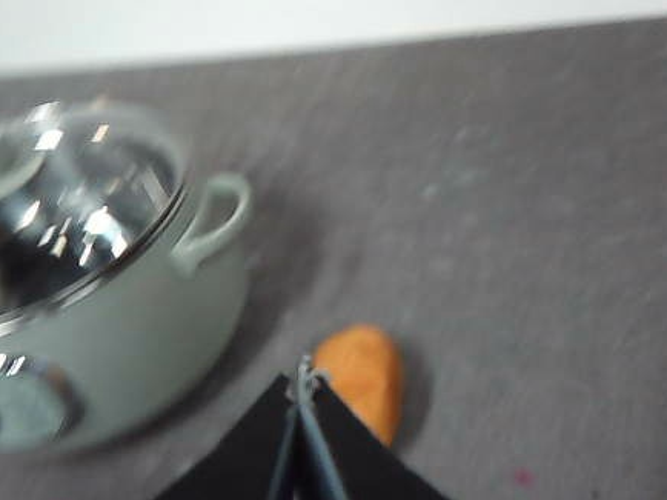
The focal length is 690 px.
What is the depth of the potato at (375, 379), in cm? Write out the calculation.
Real size ≈ 6.0 cm
Endpoints: (336, 332), (401, 410)
Size in pixels = √((401 − 336)² + (410 − 332)²) = 102 px
Depth = focal length × real size / size in pixels = 690 × 6.0 / 102 = 40.6 cm
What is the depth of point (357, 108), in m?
0.70
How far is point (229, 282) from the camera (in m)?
0.47
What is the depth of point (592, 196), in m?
0.53
